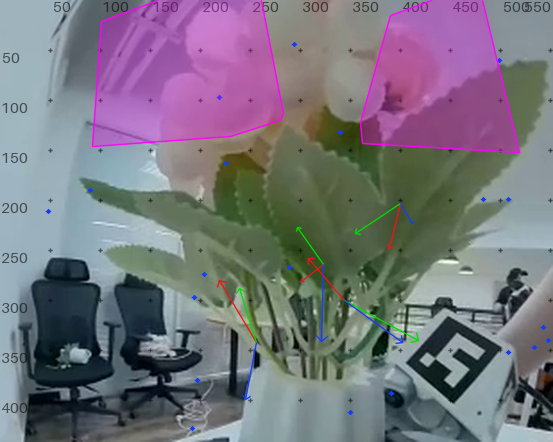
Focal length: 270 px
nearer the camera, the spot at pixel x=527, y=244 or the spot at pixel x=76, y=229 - The spot at pixel x=76, y=229
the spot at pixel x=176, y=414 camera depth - 1.70 metres
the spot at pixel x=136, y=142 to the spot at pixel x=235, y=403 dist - 2.62 metres
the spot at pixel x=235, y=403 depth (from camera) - 2.04 metres
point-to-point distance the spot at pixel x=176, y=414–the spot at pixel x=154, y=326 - 0.78 metres
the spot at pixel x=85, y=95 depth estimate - 2.24 metres
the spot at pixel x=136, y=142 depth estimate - 2.56 metres
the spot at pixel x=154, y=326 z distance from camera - 2.15 metres
